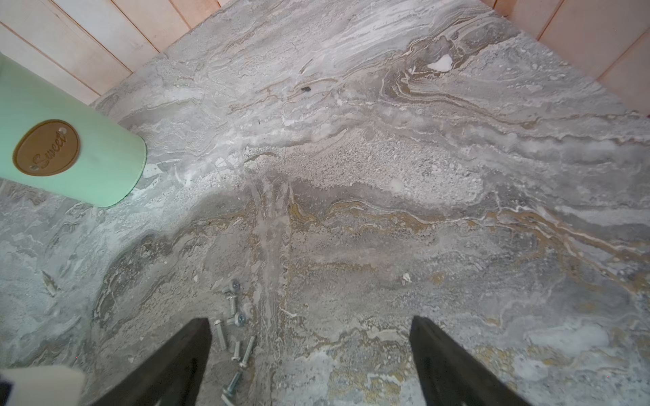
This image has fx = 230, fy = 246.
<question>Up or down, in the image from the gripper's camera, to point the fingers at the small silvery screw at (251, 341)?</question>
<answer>down</answer>
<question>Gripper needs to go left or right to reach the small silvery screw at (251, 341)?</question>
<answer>left</answer>
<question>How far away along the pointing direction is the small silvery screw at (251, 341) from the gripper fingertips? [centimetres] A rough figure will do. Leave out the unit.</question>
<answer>6</answer>
